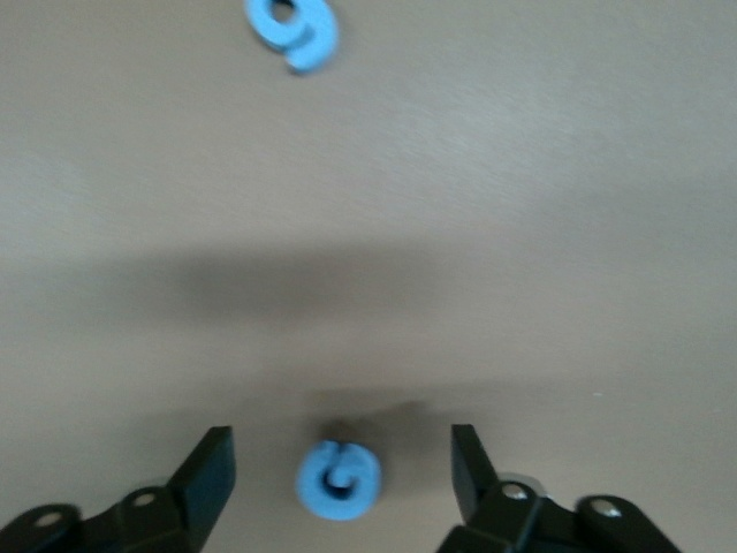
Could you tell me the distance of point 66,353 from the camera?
0.178 metres

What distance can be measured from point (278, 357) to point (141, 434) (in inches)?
2.64

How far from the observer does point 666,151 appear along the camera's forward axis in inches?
6.45

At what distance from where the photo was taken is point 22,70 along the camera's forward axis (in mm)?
162

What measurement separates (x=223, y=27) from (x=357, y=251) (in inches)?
3.72

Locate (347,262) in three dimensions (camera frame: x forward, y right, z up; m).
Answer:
(0.171, -0.009, 0.006)

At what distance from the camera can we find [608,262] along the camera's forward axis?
17.0cm

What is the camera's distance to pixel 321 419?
181 millimetres

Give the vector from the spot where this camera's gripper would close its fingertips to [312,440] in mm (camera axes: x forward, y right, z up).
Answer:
(18, -13, -7)

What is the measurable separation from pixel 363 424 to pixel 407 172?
3.99 inches

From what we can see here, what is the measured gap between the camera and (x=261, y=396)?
0.589 feet

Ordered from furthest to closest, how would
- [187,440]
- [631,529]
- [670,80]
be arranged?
[187,440] > [670,80] > [631,529]

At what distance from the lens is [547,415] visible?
179mm

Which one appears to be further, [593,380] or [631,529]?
[593,380]

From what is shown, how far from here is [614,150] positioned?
0.164 meters

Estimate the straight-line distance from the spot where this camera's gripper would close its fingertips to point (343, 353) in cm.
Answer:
3.3

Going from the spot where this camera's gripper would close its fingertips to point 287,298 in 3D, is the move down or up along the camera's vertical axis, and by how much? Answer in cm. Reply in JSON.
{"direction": "up", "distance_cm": 5.2}

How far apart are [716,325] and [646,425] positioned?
0.158 feet

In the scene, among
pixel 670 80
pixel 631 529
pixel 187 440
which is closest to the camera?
pixel 631 529

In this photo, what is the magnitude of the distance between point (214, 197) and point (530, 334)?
0.133 meters

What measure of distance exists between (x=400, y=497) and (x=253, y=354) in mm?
85

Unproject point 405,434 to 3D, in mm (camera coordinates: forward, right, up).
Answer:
(181, 14, -64)

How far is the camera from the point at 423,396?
179 millimetres

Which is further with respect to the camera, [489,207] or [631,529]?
[489,207]

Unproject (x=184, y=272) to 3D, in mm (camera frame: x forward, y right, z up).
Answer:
(172, -72, 2)

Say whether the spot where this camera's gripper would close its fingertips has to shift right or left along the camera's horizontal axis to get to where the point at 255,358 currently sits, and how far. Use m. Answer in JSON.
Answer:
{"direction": "left", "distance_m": 0.035}
